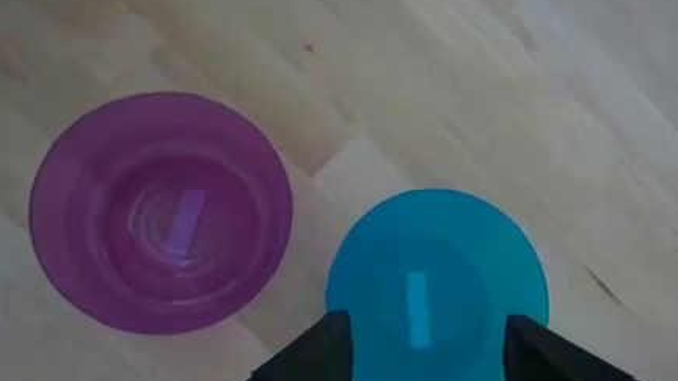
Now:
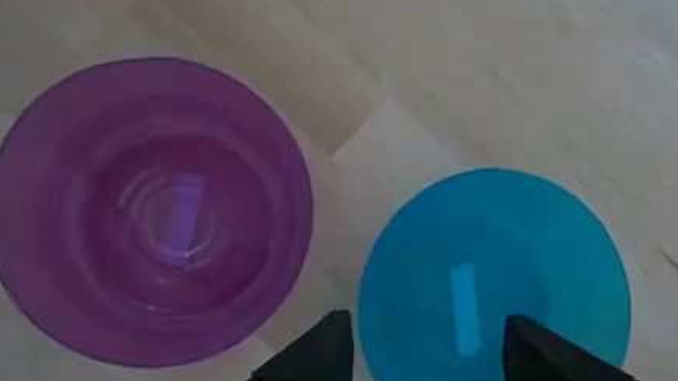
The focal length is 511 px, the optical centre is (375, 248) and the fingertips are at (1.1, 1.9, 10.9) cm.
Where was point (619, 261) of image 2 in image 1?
[541, 271]
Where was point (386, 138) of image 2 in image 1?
[356, 164]
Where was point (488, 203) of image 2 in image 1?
[436, 218]
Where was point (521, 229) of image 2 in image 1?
[464, 241]
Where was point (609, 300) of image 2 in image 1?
[533, 303]
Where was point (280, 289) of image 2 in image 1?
[259, 282]
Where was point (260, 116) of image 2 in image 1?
[254, 142]
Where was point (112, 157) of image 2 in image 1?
[129, 172]
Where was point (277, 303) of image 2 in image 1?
[255, 292]
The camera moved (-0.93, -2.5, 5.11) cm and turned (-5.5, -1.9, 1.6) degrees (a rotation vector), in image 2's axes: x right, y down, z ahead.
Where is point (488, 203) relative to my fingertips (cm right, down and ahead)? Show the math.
In image 1: (436, 218)
Lens distortion: small
Without the rotation = (436, 218) rotated by (5.5, 1.9, -1.6) degrees = (452, 166)
Shift in y = 166 − 203 = -37 px
Pixels from centre = 166 − 248 = -82 px
Depth = (focal length × move down − pixels from centre × move ahead) / shift = (511 × (-2.5) − (-82) × 5.11) / (-37) = (-1277.5 − (-419.02)) / (-37) = -858.48 / (-37) = 23.2 cm
Right of the camera = (x − centre x) × depth / focal length = (488 − 375) × 23.2 / 511 = 5.1 cm
Down from the camera = (y − centre y) × depth / focal length = (203 − 248) × 23.2 / 511 = -2.0 cm
Offset = (right, down, depth) − fingertips = (5.1, -2.0, 23.2) − (1.1, 1.9, 10.9) = (4.0, -3.9, 12.3) cm
Would the fingertips close on that exact spot? no
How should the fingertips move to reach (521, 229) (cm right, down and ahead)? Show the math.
In image 1: (464, 241)
Lens distortion: small
Without the rotation = (464, 241) rotated by (5.5, 1.9, -1.6) degrees = (481, 189)
Shift in x = 481 − 521 = -40 px
Pixels from centre = 481 − 375 = 106 px
Depth = (focal length × move right − pixels from centre × move ahead) / shift = (511 × (-0.93) − 106 × 5.11) / (-40) = (-475.23 − 541.66) / (-40) = -1016.89 / (-40) = 25.4 cm
Right of the camera = (x − centre x) × depth / focal length = (521 − 375) × 25.4 / 511 = 7.3 cm
Down from the camera = (y − centre y) × depth / focal length = (229 − 248) × 25.4 / 511 = -0.9 cm
Offset = (right, down, depth) − fingertips = (7.3, -0.9, 25.4) − (1.1, 1.9, 10.9) = (6.2, -2.8, 14.5) cm
Would the fingertips close on that exact spot? no
